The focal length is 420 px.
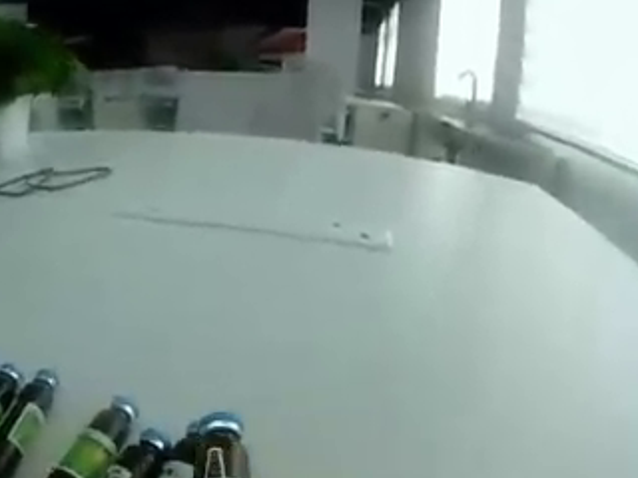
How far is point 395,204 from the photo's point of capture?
59.6 cm

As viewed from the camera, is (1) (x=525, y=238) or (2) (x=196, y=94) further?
(2) (x=196, y=94)

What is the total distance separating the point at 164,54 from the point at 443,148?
3.72 meters

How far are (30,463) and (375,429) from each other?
0.17 metres

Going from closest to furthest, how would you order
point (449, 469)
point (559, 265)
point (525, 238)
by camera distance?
point (449, 469) → point (559, 265) → point (525, 238)

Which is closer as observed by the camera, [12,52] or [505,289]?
[505,289]

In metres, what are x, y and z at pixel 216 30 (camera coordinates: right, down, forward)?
(-1.093, -2.520, 4.488)

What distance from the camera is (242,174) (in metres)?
0.65

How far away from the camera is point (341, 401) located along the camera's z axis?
219 millimetres

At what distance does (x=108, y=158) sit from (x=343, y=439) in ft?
2.33

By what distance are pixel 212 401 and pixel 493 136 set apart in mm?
1830

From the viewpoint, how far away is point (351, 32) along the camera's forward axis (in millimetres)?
4776

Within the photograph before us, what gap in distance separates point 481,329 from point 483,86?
281.1 cm

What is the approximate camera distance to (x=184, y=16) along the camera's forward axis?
4348 mm

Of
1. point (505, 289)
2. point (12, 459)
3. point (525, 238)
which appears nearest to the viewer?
point (12, 459)

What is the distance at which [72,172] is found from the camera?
1.963ft

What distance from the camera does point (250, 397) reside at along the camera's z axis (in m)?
0.21

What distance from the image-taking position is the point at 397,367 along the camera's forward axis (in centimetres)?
25.4

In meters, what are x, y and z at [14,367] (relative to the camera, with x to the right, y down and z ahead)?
(-0.161, 0.067, 0.175)

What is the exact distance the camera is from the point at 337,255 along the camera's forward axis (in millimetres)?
399

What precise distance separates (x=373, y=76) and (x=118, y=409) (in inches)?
213.02

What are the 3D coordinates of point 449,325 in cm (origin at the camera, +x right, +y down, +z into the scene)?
(10.2, 6.3, 30.9)

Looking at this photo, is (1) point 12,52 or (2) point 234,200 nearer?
(2) point 234,200
